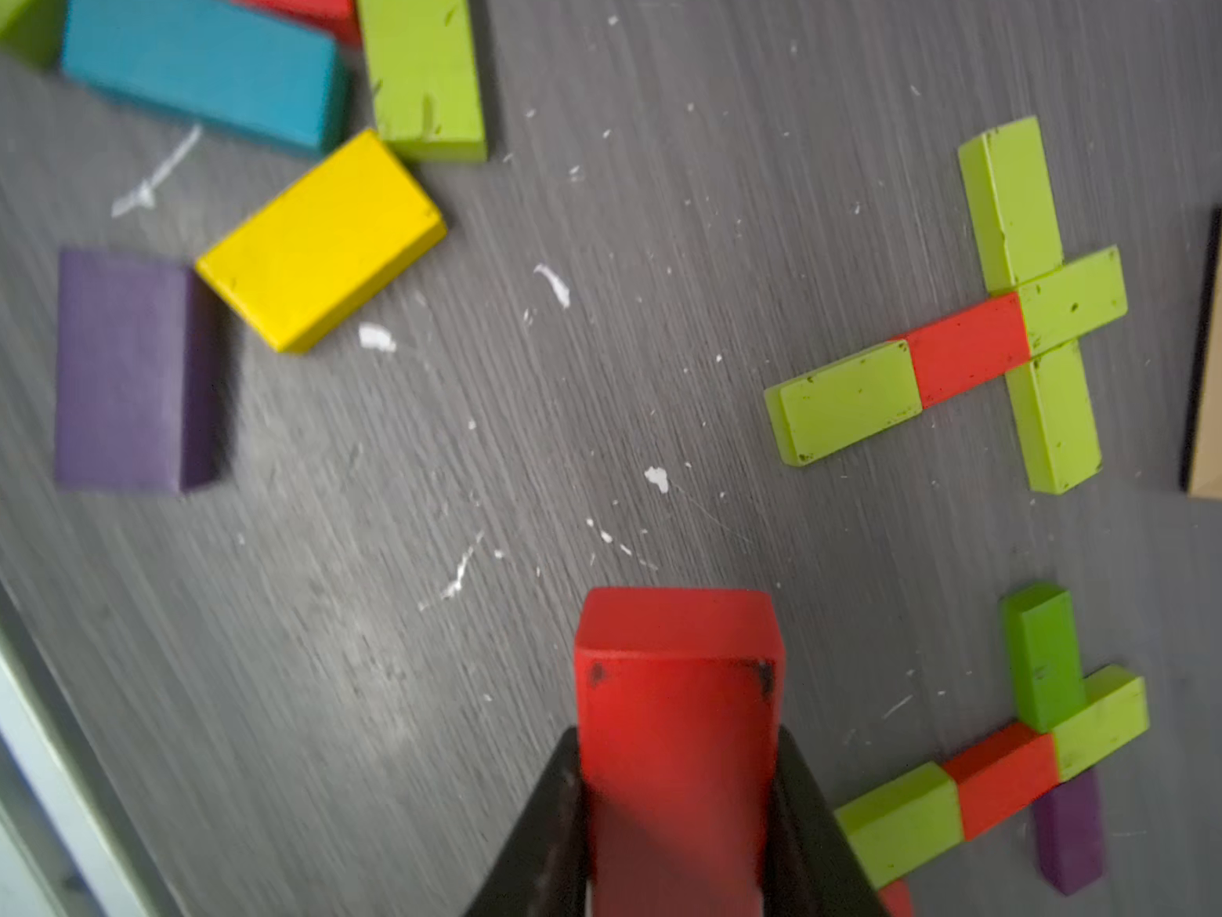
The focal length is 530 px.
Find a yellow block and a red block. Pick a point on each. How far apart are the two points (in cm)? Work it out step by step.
Yellow block: at (345, 229), depth: about 15.5 cm
Red block: at (680, 657), depth: about 7.0 cm
Difference across the image: about 13.1 cm
Depth difference = 15.5 - 7.0 = 8.5 cm
Straight-line distance = sqrt(difference across the image^2 + depth difference^2) = sqrt(13.1^2 + 8.5^2) = 15.6 cm
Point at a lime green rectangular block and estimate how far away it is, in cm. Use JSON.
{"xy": [899, 824], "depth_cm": 22.4}
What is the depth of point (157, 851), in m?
0.165
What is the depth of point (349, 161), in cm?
15.3
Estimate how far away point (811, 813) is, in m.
0.070
